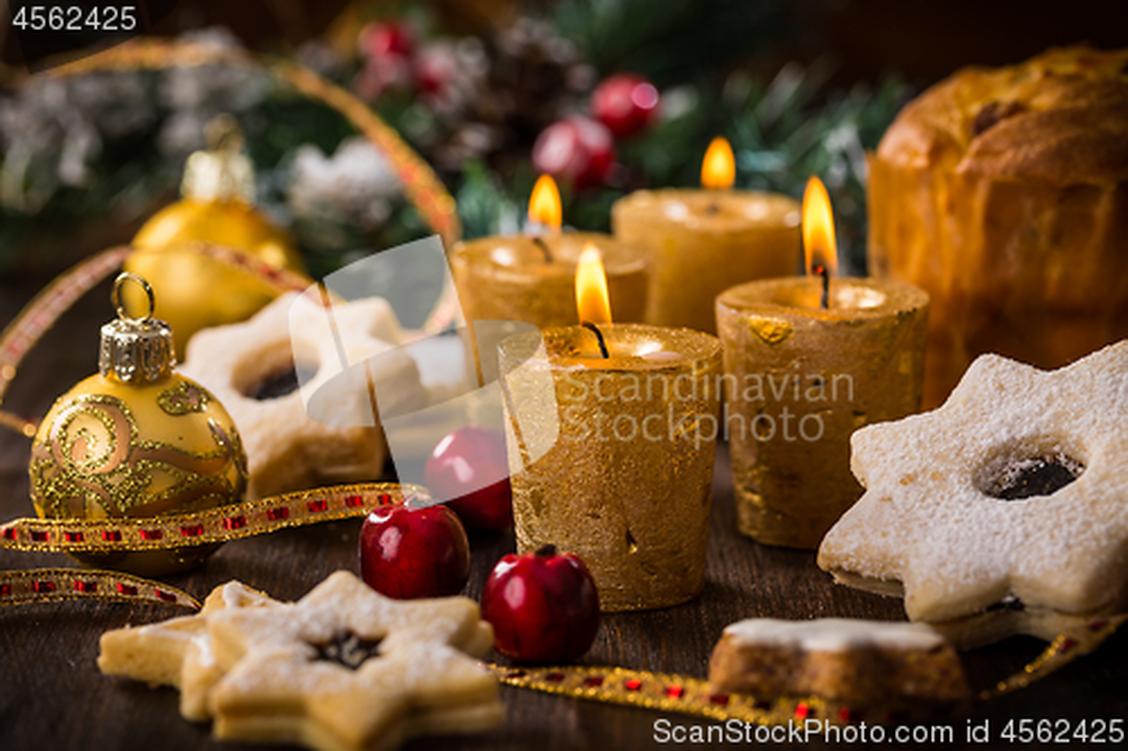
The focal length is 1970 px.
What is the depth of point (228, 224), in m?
0.56
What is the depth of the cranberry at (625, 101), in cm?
63.3
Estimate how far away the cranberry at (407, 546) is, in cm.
41.1
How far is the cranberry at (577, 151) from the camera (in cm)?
60.6
